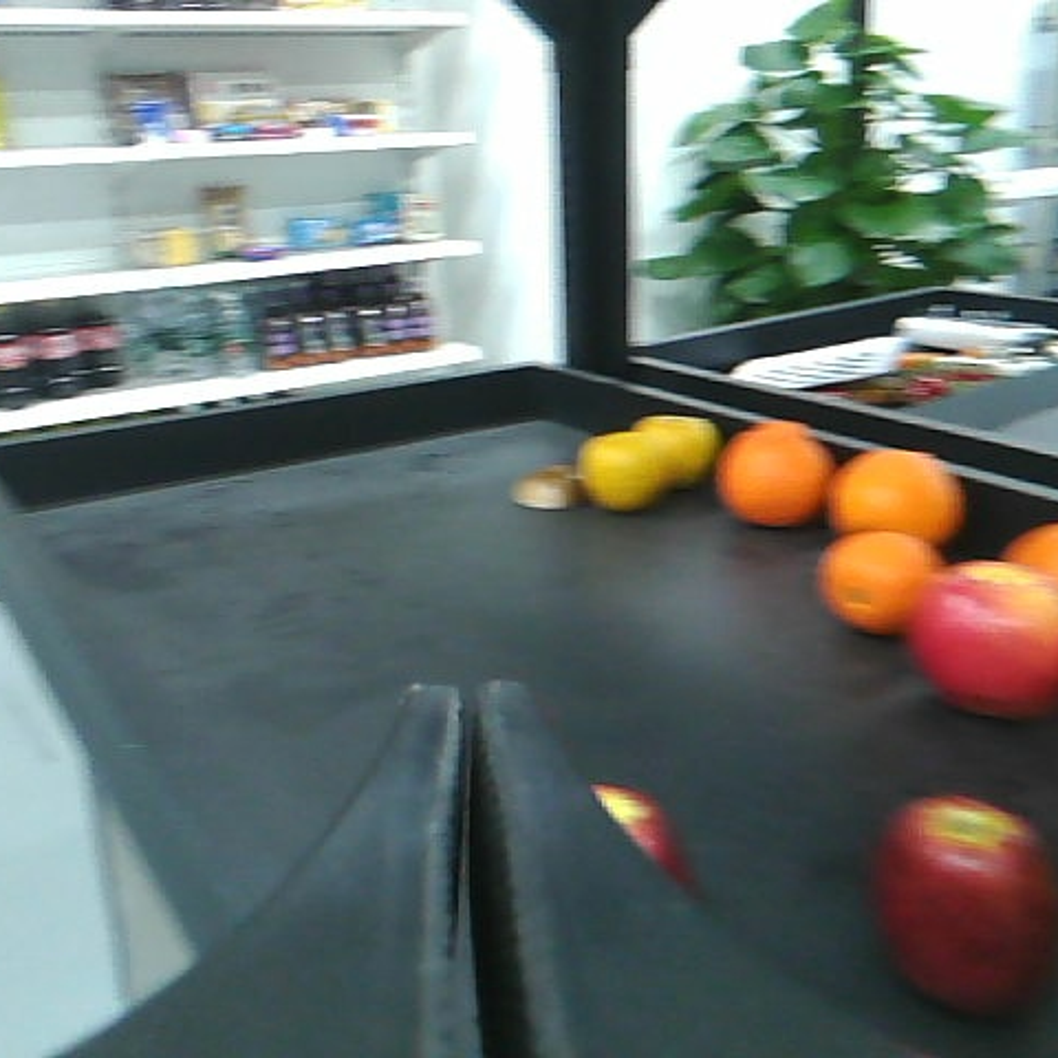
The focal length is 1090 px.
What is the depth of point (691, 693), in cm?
72.5
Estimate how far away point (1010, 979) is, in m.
0.45
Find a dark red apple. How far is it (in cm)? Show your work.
Location: (966, 887)
Edges: (968, 799), (968, 1012)
Span in pixels = 1012 - 799 = 213 px
True span: about 8.7 cm
Distance = focal length * true span / span in pixels = 1090 * 8.7 / 213 = 44.5 cm
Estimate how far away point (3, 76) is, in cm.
267.8
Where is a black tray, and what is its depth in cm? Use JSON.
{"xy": [228, 583], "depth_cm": 92.1}
